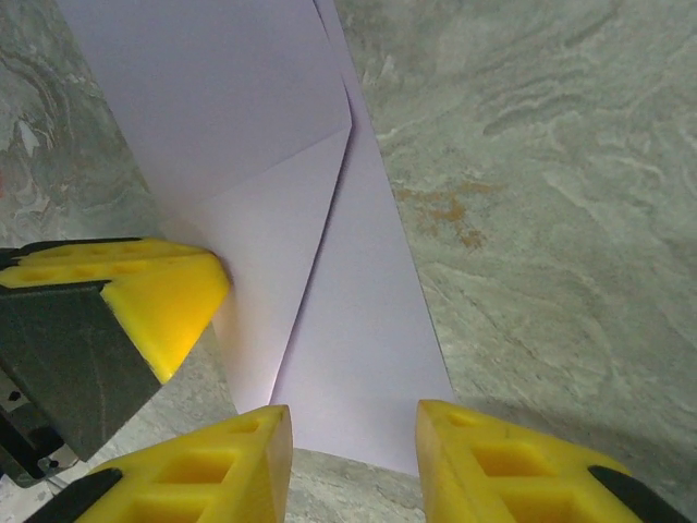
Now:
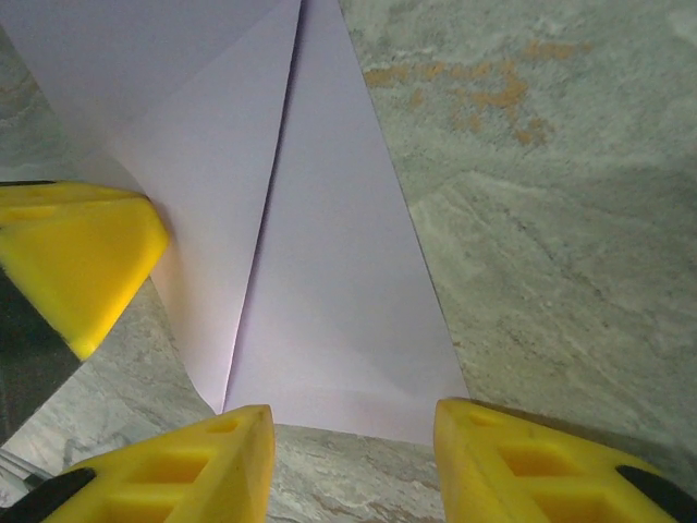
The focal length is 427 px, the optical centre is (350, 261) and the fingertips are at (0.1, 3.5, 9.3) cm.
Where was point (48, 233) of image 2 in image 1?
[143, 284]
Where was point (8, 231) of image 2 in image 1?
[117, 283]
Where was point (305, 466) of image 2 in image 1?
[328, 495]
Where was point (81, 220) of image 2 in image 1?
[166, 273]
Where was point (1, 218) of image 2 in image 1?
[108, 271]
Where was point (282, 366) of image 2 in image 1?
[311, 402]
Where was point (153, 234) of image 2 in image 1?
[217, 283]
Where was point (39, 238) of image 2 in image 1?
[137, 287]
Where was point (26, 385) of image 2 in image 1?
[120, 402]
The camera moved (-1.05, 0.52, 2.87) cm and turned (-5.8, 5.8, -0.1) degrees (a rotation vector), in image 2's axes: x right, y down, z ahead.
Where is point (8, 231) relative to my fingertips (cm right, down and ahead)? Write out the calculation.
In image 1: (117, 283)
Lens distortion: small
Corrected for the turn = (117, 283) rotated by (5.8, -5.8, 0.1) degrees = (57, 239)
Parallax in x = 57 - 8 = 49 px
Pixels from centre = 57 - 350 = -293 px
Depth = (focal length * move right - pixels from centre * move ahead) / parallax = (427 * (-1.05) - (-293) * 2.87) / 49 = (-448.35 - (-840.91)) / 49 = 392.56 / 49 = 8.0 cm
Right of the camera = (x - centre x) * depth / focal length = (8 - 350) * 8.0 / 427 = -6.4 cm
Down from the camera = (y - centre y) * depth / focal length = (231 - 261) * 8.0 / 427 = -0.6 cm
Offset = (right, down, depth) - fingertips = (-6.4, -0.6, 8.0) - (0.1, 3.5, 9.3) = (-6.5, -4.1, -1.3) cm
Between the fingers? no
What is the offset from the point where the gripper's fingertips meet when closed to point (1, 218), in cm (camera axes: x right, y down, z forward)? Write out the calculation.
In image 1: (108, 271)
Lens distortion: small
Corrected for the turn = (108, 271) rotated by (5.8, -5.8, 0.1) degrees = (46, 226)
Parallax in x = 46 - 1 = 45 px
Pixels from centre = 46 - 350 = -304 px
Depth = (focal length * move right - pixels from centre * move ahead) / parallax = (427 * (-1.05) - (-304) * 2.87) / 45 = (-448.35 - (-872.48)) / 45 = 424.13 / 45 = 9.4 cm
Right of the camera = (x - centre x) * depth / focal length = (1 - 350) * 9.4 / 427 = -7.7 cm
Down from the camera = (y - centre y) * depth / focal length = (218 - 261) * 9.4 / 427 = -0.9 cm
Offset = (right, down, depth) - fingertips = (-7.7, -0.9, 9.4) - (0.1, 3.5, 9.3) = (-7.8, -4.4, 0.1) cm
Between the fingers? no
